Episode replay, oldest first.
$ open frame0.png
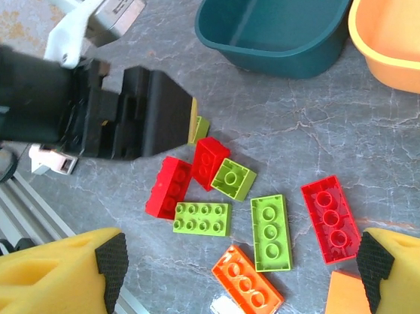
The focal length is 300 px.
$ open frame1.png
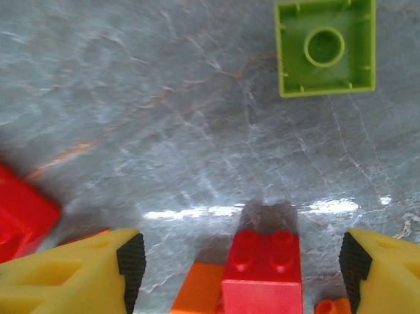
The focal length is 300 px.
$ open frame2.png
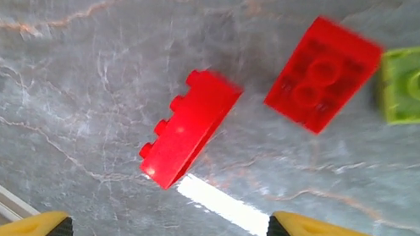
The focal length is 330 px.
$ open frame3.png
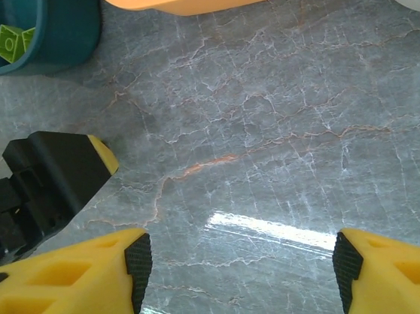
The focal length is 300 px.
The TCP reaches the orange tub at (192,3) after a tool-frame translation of 1.2 inches to the left, 2.5 inches up and 5.0 inches forward.
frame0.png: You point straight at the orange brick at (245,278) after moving 0.1 inches to the right and 6.2 inches down.
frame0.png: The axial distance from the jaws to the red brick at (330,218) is 4.5 inches.
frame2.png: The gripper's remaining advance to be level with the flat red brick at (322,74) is 2.8 inches.
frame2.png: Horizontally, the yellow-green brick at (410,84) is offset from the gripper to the right.
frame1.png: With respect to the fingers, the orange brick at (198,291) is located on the left.
